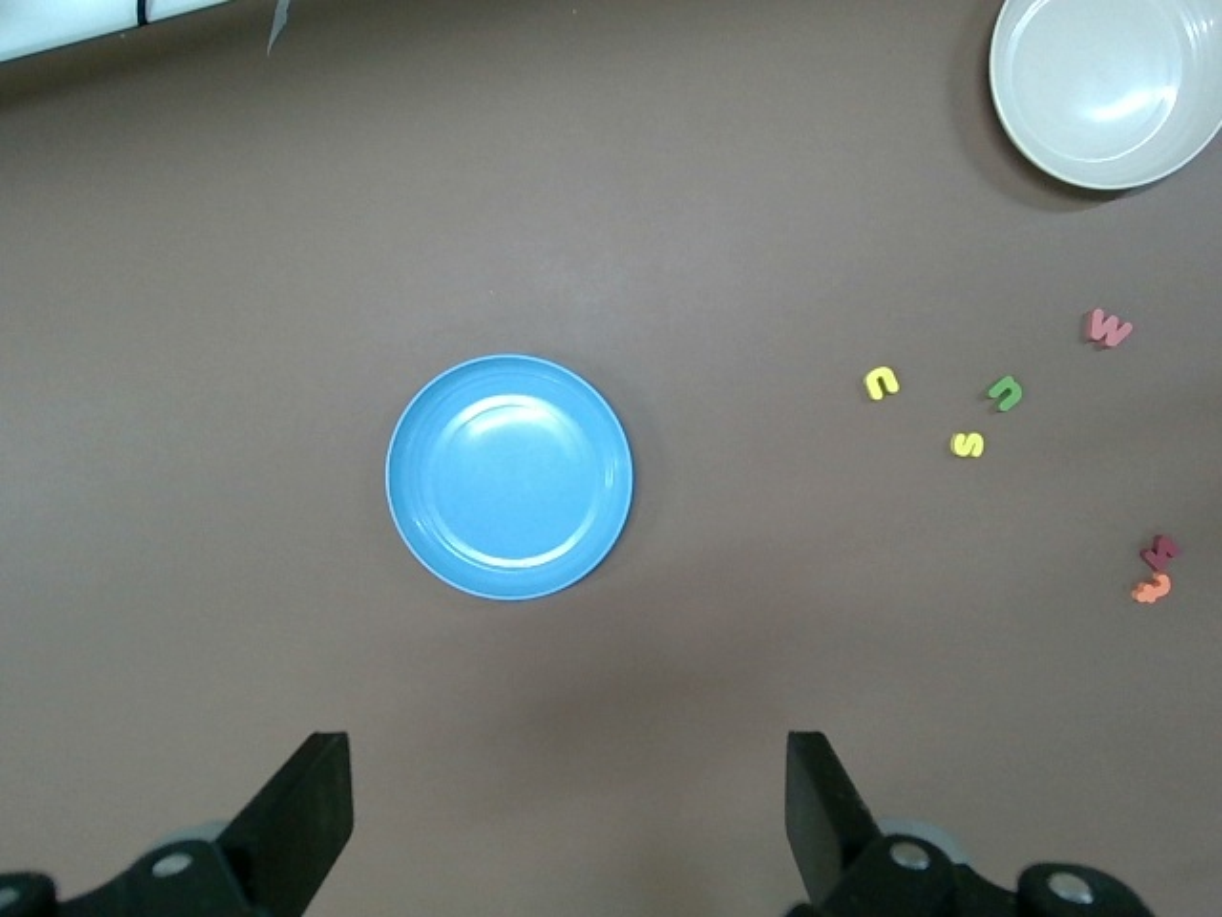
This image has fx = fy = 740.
To pick up the blue plate, how wide is it across? I need it in meters. Leave out the unit.

0.199

How far from the camera would you say the blue plate is? I need it in meters. Leave out the unit.

0.610

